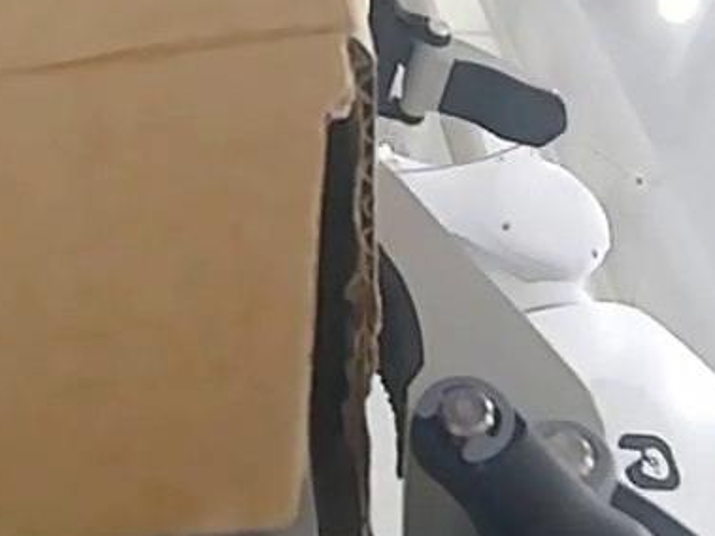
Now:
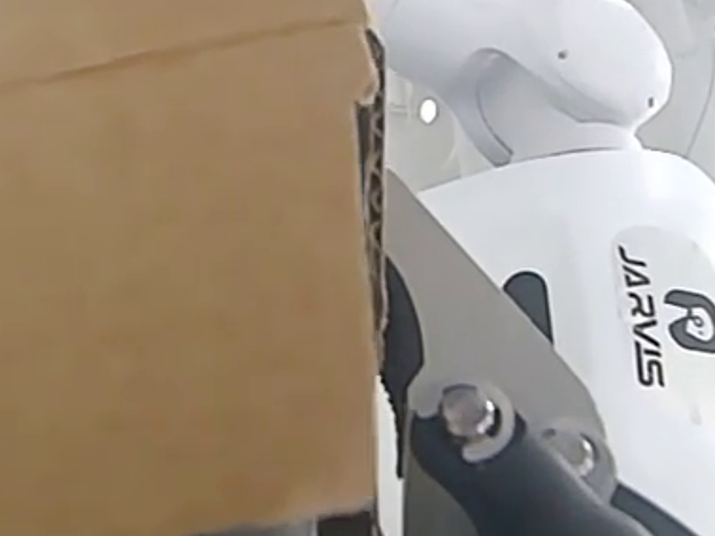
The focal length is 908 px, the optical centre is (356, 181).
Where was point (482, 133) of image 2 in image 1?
hidden
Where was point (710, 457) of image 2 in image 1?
out of view
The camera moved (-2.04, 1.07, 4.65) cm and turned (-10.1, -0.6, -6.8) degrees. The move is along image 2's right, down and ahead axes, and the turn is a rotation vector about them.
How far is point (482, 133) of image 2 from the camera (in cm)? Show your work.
Match in image 1: hidden, so can't triangulate
Estimated depth ≈ 65.2 cm
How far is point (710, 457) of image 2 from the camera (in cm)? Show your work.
Match in image 1: out of view, so can't triangulate
Estimated depth ≈ 40.7 cm
